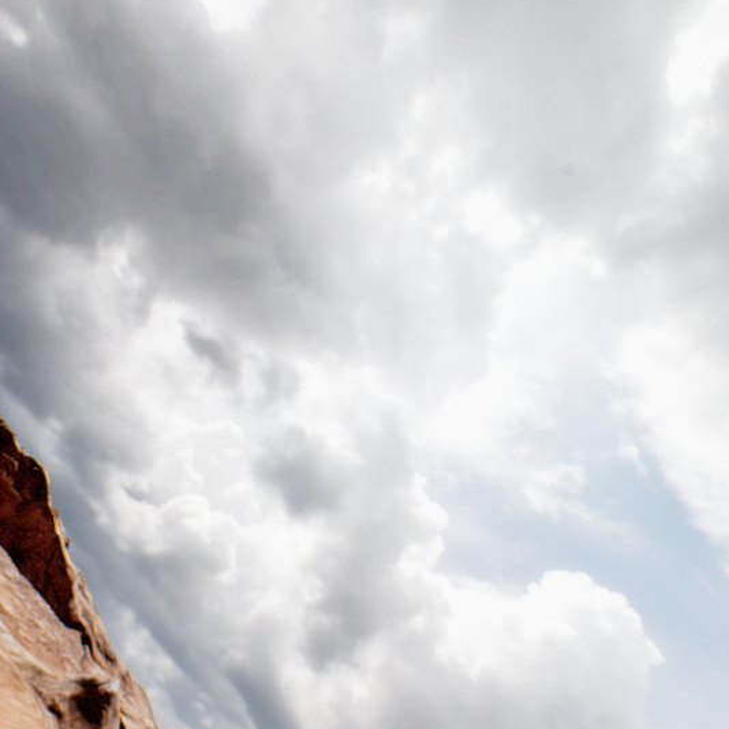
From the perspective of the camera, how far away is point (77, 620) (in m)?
47.9

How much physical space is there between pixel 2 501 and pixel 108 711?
32659mm

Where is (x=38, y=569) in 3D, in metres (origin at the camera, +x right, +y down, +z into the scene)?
(-32.87, 21.20, 45.86)

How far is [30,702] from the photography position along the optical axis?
1255 centimetres

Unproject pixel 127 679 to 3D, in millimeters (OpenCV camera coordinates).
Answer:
(-28237, 38351, 53530)

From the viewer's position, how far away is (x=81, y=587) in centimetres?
6360

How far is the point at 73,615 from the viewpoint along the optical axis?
47.7 meters

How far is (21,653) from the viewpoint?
2414cm

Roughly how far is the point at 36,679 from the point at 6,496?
31.1 meters

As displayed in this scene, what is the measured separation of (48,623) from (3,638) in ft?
25.9

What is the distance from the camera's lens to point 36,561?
45.9 metres

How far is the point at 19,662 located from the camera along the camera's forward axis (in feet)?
75.1

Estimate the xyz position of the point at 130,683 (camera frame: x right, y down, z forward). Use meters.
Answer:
(-28.01, 38.98, 53.69)

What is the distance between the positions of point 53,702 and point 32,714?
13.9 meters

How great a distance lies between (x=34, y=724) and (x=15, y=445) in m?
48.9

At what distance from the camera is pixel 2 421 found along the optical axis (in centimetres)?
5041

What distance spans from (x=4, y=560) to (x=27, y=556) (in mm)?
15108

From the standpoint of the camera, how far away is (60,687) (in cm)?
2278
